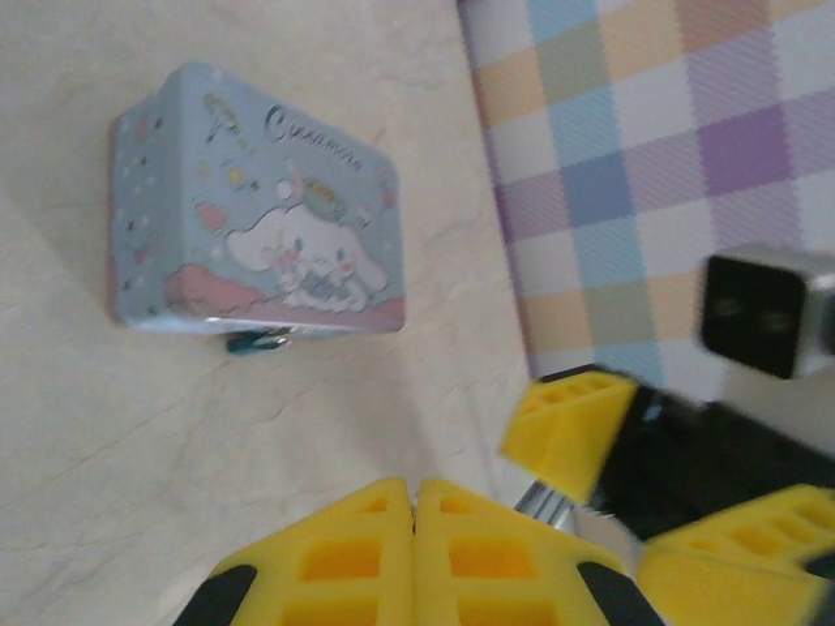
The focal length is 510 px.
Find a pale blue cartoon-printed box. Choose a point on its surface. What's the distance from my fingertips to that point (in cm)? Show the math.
Where the fingertips would meet: at (414, 508), depth ≈ 9.3 cm
Pale blue cartoon-printed box: at (256, 218), depth ≈ 26.7 cm
Ahead = object depth - fingertip depth = 26.7 - 9.3 = 17.4 cm
Right of the fingertips ≈ -8.1 cm
Down from the fingertips ≈ -8.5 cm
Total distance = sqrt(ahead^2 + right^2 + down^2) = sqrt(17.4^2 + (-8.1)^2 + (-8.5)^2) = 21.0 cm
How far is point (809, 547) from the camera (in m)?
0.13
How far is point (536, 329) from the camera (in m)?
0.80
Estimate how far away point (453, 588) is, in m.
0.06
